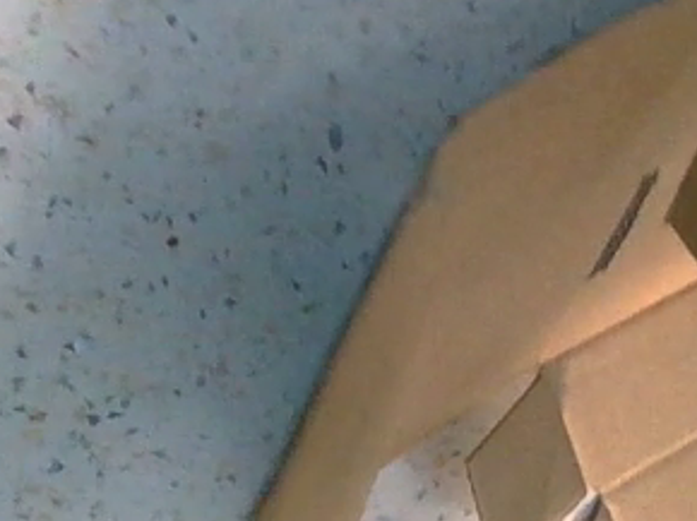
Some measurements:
The surface at <198, 250> — depth? No need to be exact. -> About 20 centimetres
Distance of the surface at <159, 198> from the lens? No need to be exact. -> About 20 centimetres
I want to know how far the surface at <22, 253> is from the surface at <308, 42>. No need to be exact. -> About 7 centimetres
What is the distance between the camera and the surface at <193, 27>? No need to be exact. -> About 20 centimetres
Distance from the surface at <159, 198> to the surface at <265, 279>? No need to be exact. -> About 3 centimetres
Is distance camera to the surface at <308, 42> smaller than 40 centimetres? Answer yes or no. -> Yes
From the camera, how far is the surface at <116, 198>? No need to be exact. -> About 20 centimetres
Check: the surface at <22, 253> nearer than 34 centimetres to camera? Answer yes or no. -> Yes
